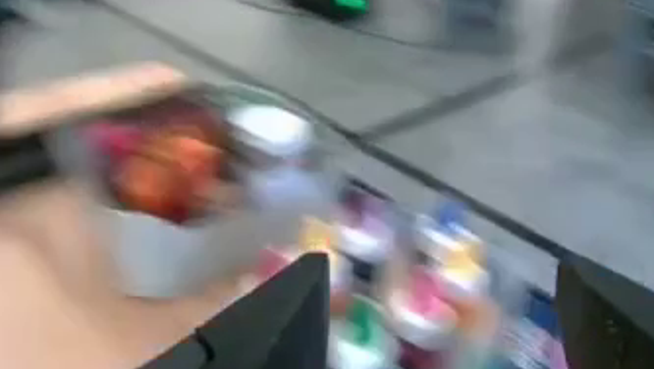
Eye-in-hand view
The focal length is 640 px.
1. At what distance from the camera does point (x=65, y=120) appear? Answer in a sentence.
The range from the camera to point (x=65, y=120) is 662 millimetres.
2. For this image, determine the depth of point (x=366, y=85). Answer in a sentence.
The distance between the lens and point (x=366, y=85) is 2893 millimetres.
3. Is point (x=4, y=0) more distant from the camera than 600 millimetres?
No
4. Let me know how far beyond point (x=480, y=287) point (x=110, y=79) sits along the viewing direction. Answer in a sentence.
Along the optical axis, point (x=110, y=79) is offset behind point (x=480, y=287) by 411 millimetres.
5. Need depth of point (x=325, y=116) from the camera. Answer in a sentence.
Point (x=325, y=116) appears at a camera distance of 2592 millimetres.
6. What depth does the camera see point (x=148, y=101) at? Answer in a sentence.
The camera is separated from point (x=148, y=101) by 707 millimetres.
